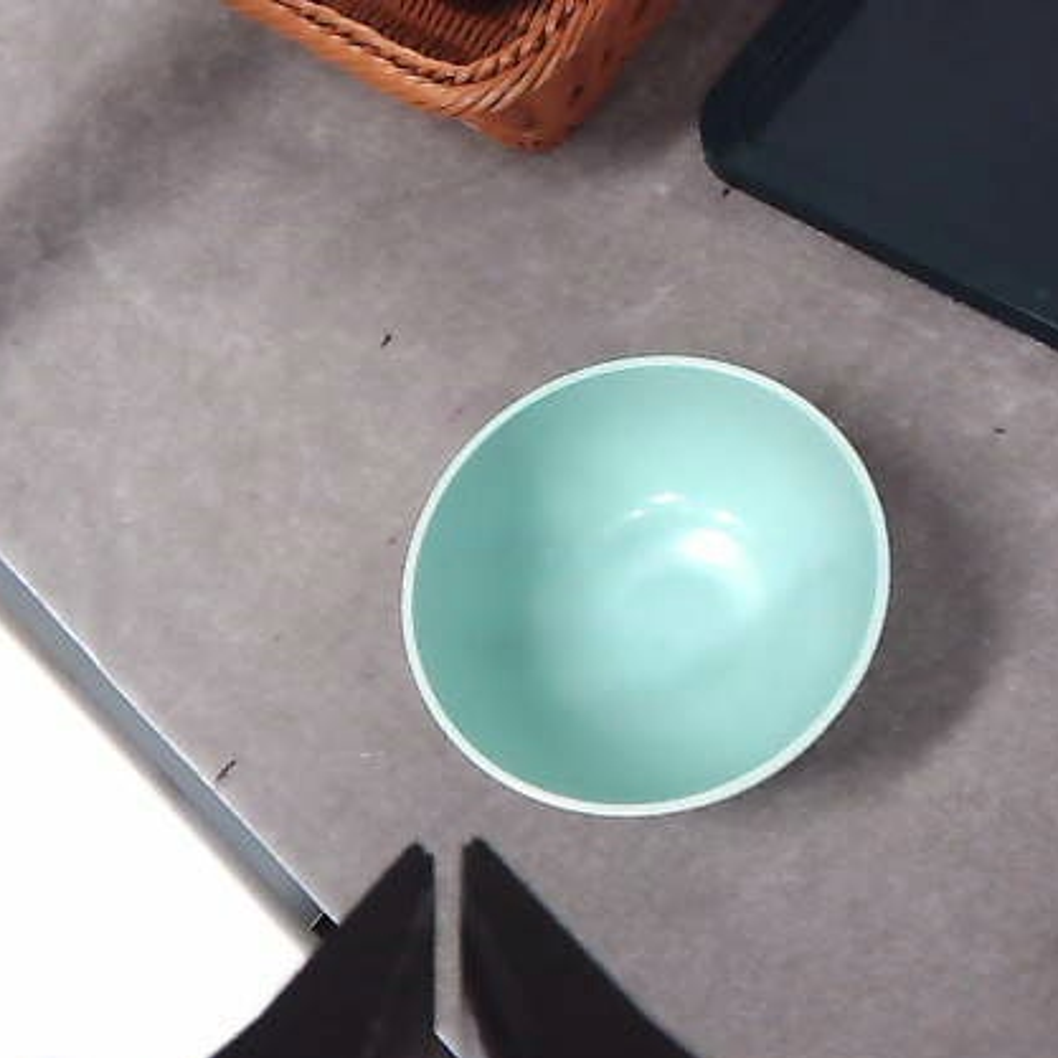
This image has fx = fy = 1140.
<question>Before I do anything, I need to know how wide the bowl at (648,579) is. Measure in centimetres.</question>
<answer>about 12.3cm</answer>
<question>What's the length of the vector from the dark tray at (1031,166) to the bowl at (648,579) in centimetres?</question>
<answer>about 16.2cm</answer>
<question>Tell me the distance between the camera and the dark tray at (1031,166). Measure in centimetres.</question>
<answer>about 33.2cm</answer>
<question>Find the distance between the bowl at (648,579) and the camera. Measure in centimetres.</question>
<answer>about 33.4cm</answer>
